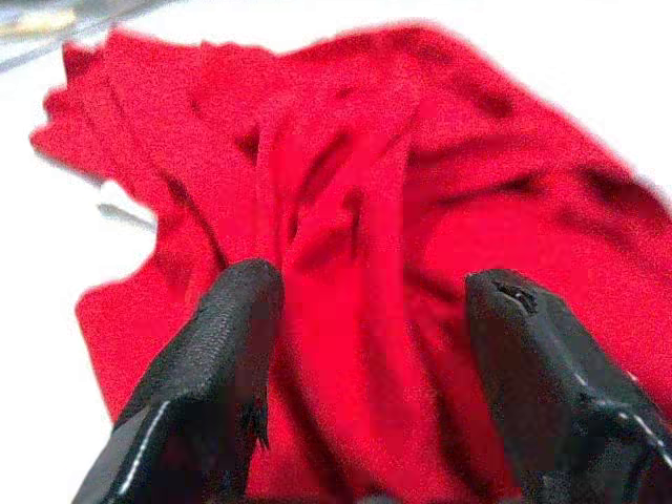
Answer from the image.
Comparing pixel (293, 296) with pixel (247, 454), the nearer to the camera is pixel (247, 454).
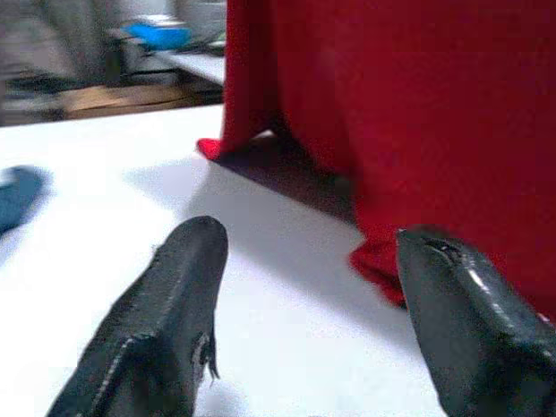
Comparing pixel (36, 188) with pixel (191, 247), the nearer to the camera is pixel (191, 247).
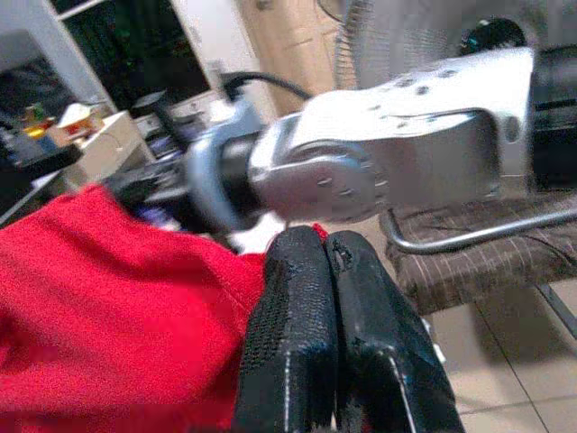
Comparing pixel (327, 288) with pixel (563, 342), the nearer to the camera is pixel (327, 288).
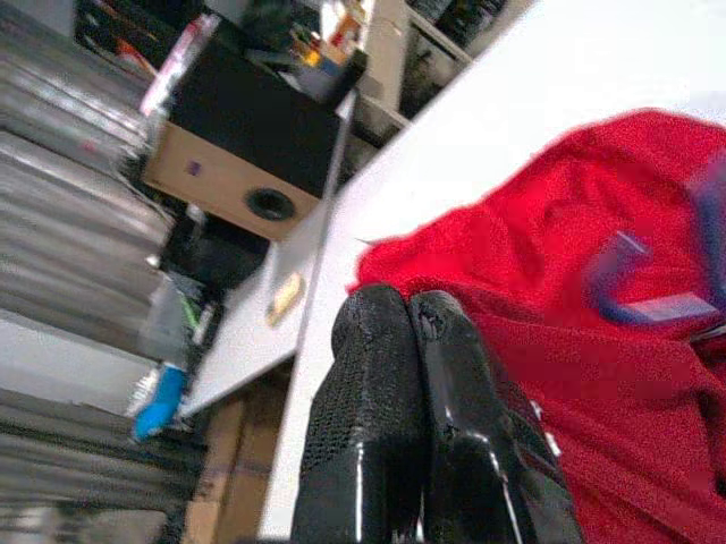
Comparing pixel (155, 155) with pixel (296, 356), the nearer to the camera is pixel (296, 356).
